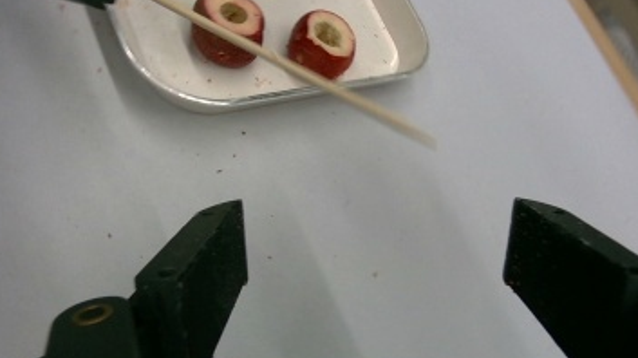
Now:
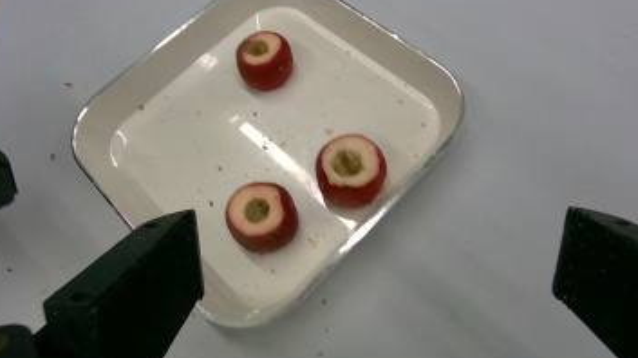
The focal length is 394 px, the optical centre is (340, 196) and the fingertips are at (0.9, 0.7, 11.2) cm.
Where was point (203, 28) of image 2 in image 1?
out of view
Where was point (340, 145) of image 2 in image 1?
[328, 19]
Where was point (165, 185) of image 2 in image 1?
out of view
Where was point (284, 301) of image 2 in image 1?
[212, 104]
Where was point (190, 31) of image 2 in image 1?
out of view
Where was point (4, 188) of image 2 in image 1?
out of view
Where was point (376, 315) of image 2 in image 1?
[285, 167]
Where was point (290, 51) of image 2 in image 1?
out of view
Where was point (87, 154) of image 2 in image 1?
out of view
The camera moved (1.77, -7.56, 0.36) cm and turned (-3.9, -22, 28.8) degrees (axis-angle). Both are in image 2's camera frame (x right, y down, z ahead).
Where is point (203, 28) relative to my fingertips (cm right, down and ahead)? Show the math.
Same point in image 1: out of view, so can't triangulate
Depth by eye ≈ 21.6 cm
Right of the camera = (x − centre x) × depth / focal length = (203 − 340) × 21.6 / 394 = -7.5 cm
Down from the camera = (y − centre y) × depth / focal length = (28 − 196) × 21.6 / 394 = -9.2 cm
Offset = (right, down, depth) − fingertips = (-7.5, -9.2, 21.6) − (0.9, 0.7, 11.2) = (-8.4, -9.9, 10.4) cm
Would the fingertips close on that exact spot? no
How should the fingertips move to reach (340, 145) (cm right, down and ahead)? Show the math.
Same point in image 1: (328, 19)
Lens distortion: small
Without the rotation = (328, 19) rotated by (3.9, 22, -28.8) degrees = (382, -26)
Parallax in y = -26 − 145 = -171 px
Pixels from centre = -26 − 196 = -222 px
Depth = (focal length × move down − pixels from centre × move ahead) / parallax = (394 × (-7.56) − (-222) × 0.36) / (-171) = (-2978.64 − (-79.92)) / (-171) = -2898.72 / (-171) = 17.0 cm
Right of the camera = (x − centre x) × depth / focal length = (340 − 340) × 17.0 / 394 = 0.0 cm
Down from the camera = (y − centre y) × depth / focal length = (145 − 196) × 17.0 / 394 = -2.2 cm
Offset = (right, down, depth) − fingertips = (0.0, -2.2, 17.0) − (0.9, 0.7, 11.2) = (-0.9, -2.9, 5.8) cm
Would the fingertips close on that exact spot? no
